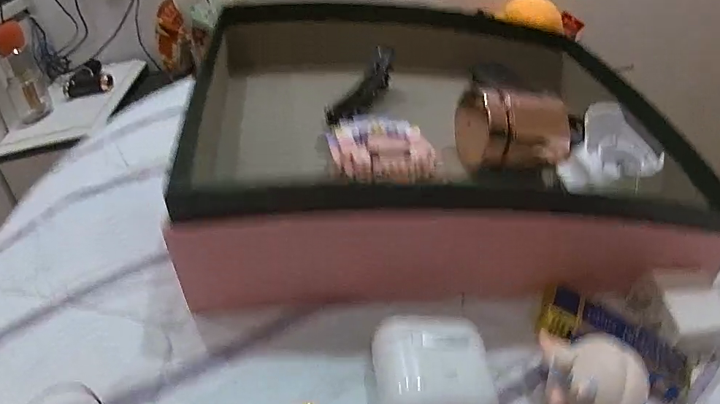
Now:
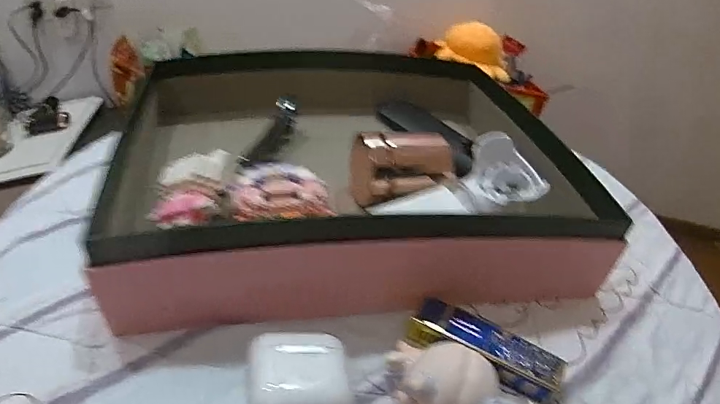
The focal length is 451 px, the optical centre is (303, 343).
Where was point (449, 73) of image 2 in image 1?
[540, 39]
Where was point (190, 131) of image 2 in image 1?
[267, 84]
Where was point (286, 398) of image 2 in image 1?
[427, 399]
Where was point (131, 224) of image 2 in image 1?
[213, 180]
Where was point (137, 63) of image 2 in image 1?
[184, 26]
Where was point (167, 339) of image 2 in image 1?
[260, 320]
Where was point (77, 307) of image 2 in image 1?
[145, 278]
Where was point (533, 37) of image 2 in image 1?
[591, 14]
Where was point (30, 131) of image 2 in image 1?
[70, 95]
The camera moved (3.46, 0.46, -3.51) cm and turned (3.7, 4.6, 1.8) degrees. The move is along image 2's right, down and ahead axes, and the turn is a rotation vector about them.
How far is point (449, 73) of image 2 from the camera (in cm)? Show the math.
In image 1: (540, 39)
Lens distortion: too large to triangulate
Depth: about 33.2 cm
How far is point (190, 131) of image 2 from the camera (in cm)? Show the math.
In image 1: (267, 84)
Lens distortion: too large to triangulate
Depth: about 32.2 cm
